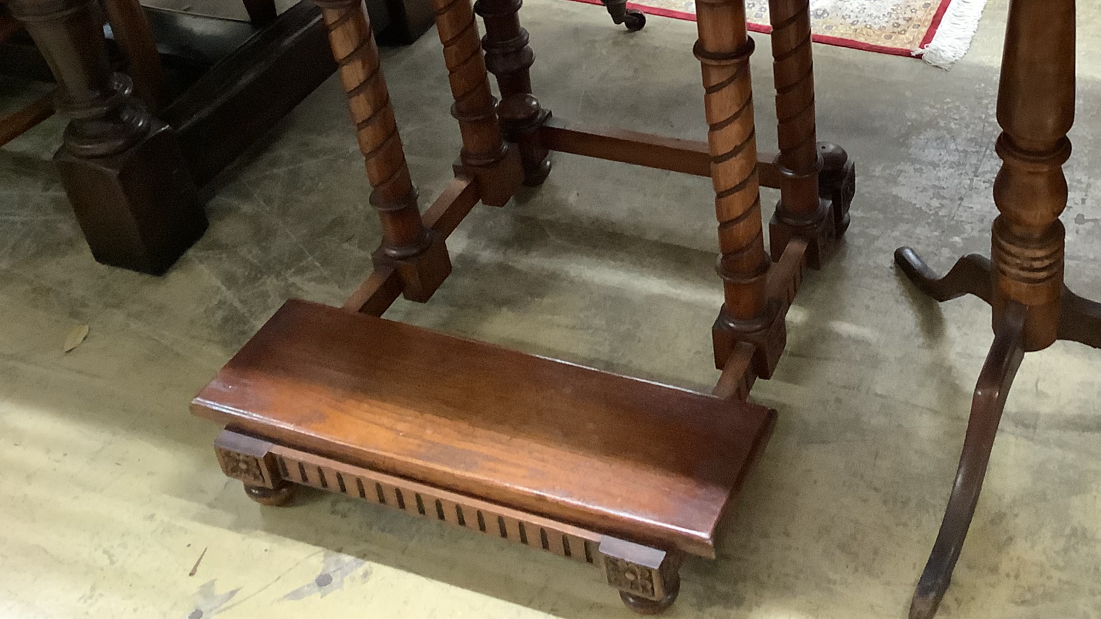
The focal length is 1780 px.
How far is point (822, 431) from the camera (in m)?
1.925
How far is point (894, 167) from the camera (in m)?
2.312
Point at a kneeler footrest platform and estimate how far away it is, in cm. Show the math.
Pixel: (487, 441)
Opposite edges: (211, 384), (736, 491)
Size in the image = √((736 - 211)² + (491 - 384)²) = 536 px
Real size ≈ 54.3 cm
Depth = focal length · real size / size in the image = 1780 · 54.3 / 536 = 180.3 cm
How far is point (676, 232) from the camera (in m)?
2.234
